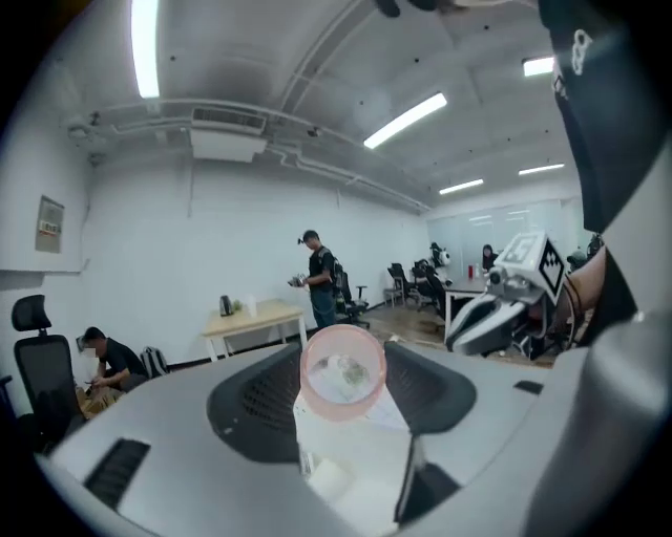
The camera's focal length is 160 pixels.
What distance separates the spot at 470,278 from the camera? 2.05 meters
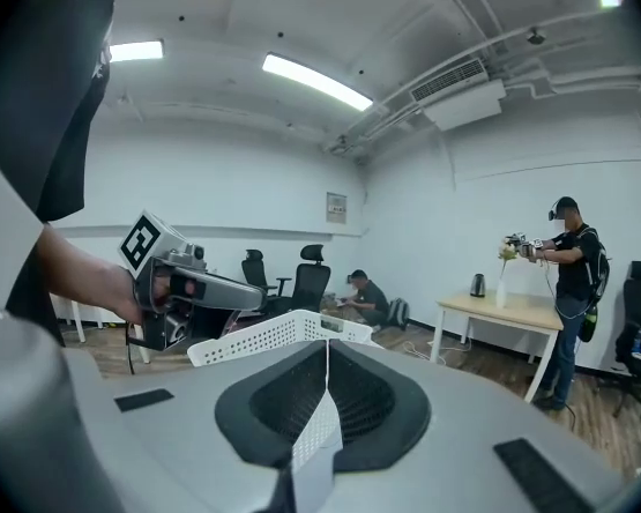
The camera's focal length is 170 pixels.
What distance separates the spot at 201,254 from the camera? 0.23 meters
